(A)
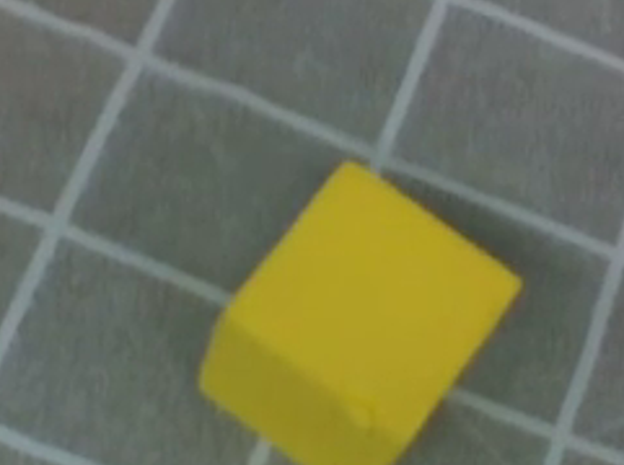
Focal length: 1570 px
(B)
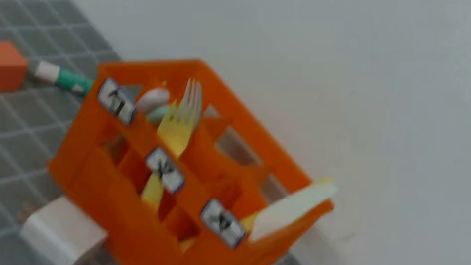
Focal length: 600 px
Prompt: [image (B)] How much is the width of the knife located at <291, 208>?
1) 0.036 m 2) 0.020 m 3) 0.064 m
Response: 2

